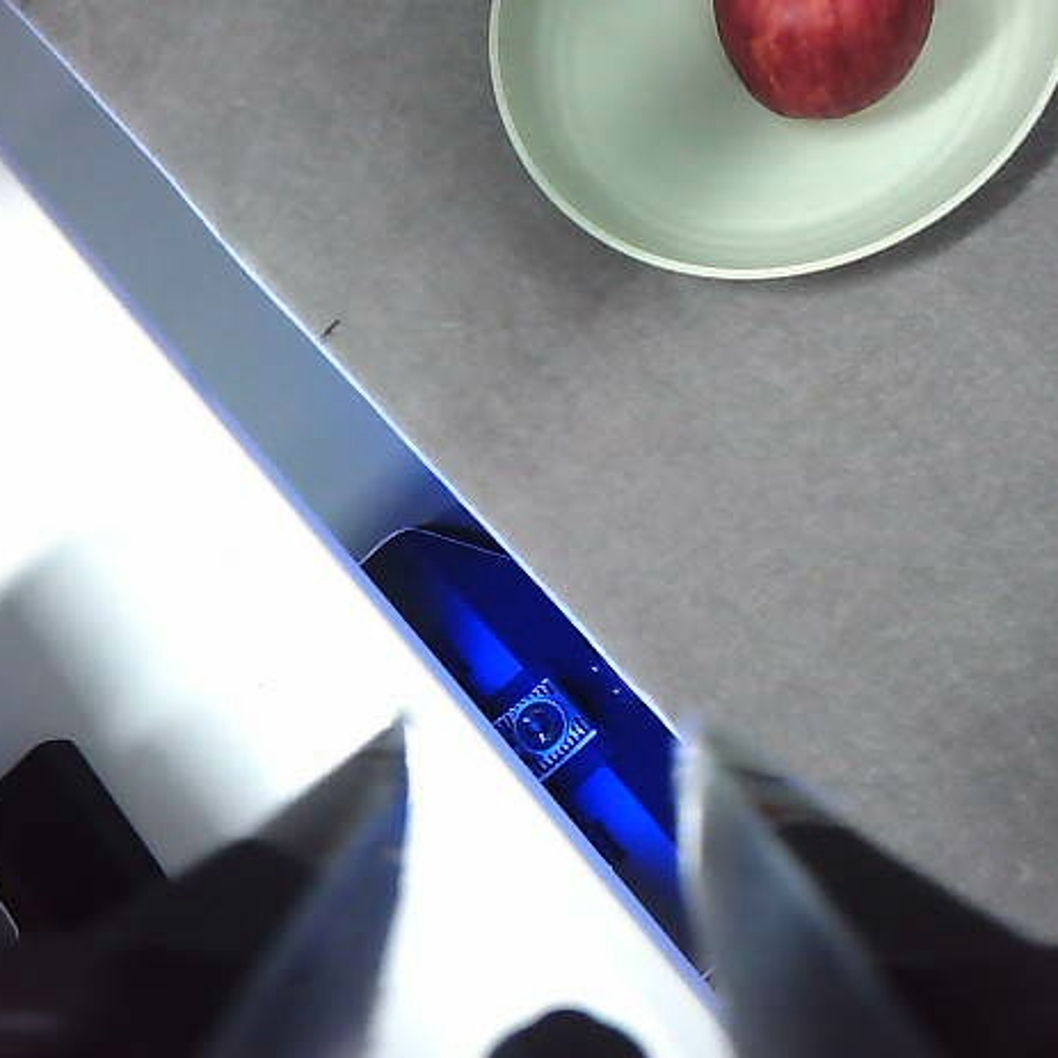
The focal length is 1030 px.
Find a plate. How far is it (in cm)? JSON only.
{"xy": [631, 119], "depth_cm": 38.9}
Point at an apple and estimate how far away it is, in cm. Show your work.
Position in the image: (819, 58)
Edge pixels: (732, 59), (915, 59)
Size in the image = 915 - 732 = 183 px
True size: about 5.8 cm
Depth = focal length * true size / size in the image = 1030 * 5.8 / 183 = 32.6 cm
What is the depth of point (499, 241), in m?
0.396
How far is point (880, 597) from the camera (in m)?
0.349
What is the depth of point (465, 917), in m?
0.363
